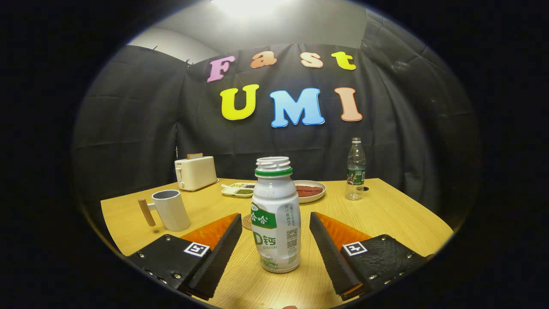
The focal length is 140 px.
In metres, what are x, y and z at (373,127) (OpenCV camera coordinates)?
(0.652, -0.252, 0.770)

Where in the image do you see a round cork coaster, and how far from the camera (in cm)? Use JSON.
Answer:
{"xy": [247, 221], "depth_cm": 31.9}

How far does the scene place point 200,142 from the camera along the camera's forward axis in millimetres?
1004

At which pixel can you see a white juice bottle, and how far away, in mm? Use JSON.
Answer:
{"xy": [276, 214], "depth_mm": 127}

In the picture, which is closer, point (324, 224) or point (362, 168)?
point (324, 224)

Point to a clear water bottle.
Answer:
(356, 170)

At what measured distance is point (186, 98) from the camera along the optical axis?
3.312 feet

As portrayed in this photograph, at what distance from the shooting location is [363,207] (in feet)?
1.140

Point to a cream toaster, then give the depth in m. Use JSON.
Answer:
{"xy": [195, 172], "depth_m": 0.588}

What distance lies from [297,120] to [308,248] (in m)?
0.820

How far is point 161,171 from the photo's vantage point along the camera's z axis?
0.890 m

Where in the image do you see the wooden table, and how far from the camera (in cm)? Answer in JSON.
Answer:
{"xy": [386, 214], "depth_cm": 26.5}

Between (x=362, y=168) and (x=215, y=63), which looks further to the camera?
(x=215, y=63)

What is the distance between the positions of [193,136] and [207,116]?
9.07 inches

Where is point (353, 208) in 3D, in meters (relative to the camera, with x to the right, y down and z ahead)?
(0.227, 0.166, 0.354)

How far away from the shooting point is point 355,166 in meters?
0.403

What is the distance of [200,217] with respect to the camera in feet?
1.072

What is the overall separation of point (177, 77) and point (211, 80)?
1.587ft

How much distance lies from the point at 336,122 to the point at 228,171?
842 mm

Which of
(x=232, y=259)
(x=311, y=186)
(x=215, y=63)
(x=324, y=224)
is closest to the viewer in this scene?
(x=324, y=224)

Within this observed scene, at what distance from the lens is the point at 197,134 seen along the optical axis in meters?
1.006

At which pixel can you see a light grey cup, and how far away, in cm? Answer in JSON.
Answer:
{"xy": [170, 210], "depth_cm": 21.7}

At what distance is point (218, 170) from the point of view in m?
0.992
